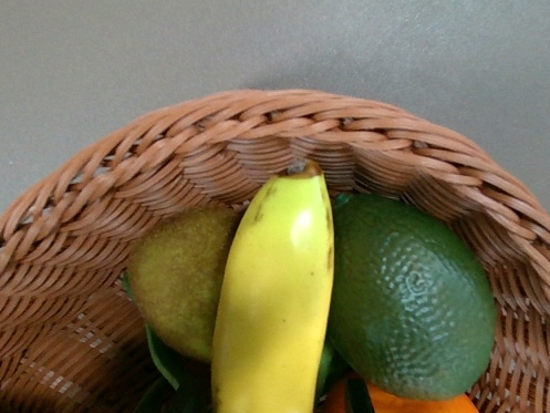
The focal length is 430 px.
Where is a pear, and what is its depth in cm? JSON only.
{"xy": [177, 260], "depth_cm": 15.7}
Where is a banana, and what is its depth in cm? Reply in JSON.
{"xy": [278, 280], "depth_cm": 13.5}
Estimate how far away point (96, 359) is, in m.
0.21
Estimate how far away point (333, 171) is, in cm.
15.6
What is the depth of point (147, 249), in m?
0.16
